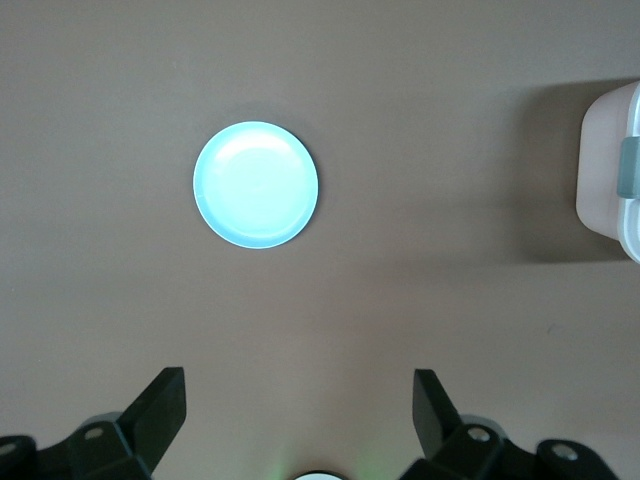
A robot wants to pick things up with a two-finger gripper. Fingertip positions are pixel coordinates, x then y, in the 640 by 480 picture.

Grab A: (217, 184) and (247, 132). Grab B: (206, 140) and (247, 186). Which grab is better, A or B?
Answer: B

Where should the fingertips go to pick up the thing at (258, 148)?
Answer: [[234, 122], [255, 181]]

